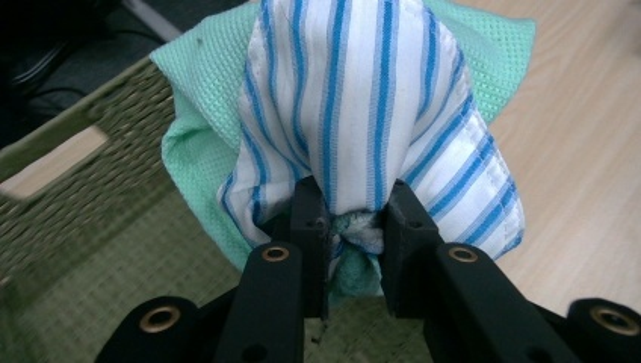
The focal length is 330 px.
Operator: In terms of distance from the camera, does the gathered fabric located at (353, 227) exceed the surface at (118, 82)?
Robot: no
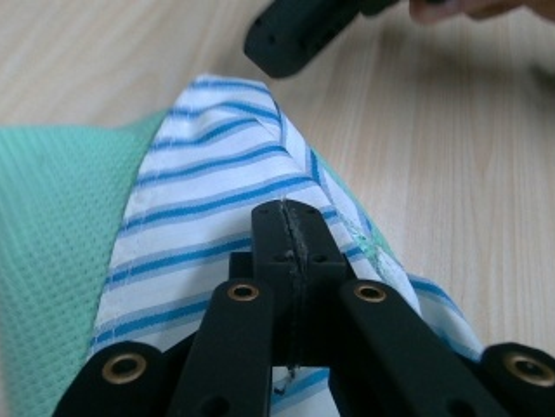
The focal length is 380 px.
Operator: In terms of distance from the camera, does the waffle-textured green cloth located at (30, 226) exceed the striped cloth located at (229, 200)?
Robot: no
